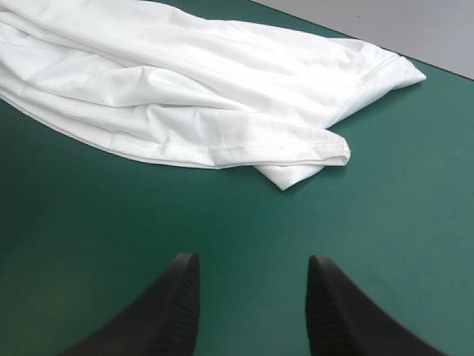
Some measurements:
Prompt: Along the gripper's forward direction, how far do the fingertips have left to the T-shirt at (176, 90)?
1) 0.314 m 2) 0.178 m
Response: 1) 0.314 m

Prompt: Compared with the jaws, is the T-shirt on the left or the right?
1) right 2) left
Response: 2) left

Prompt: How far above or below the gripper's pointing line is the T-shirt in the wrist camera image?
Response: 0.010 m up.

